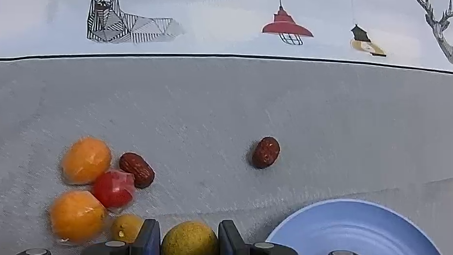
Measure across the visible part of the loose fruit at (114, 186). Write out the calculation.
True size: about 3.1 cm
Opposite edges: (102, 174), (130, 202)
Apparent size = sqrt((130 - 102)^2 + (202 - 174)^2) = 40 px
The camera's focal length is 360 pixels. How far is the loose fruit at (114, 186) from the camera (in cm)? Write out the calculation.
Depth = focal length * true size / apparent size = 360 * 3.1 / 40 = 27.9 cm
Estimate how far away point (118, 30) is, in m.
0.444
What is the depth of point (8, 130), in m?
0.315
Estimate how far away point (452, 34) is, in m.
0.594
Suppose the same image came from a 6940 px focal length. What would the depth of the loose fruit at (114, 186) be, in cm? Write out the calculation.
Depth = focal length * true size / apparent size = 6940 * 3.1 / 40 = 537.9 cm
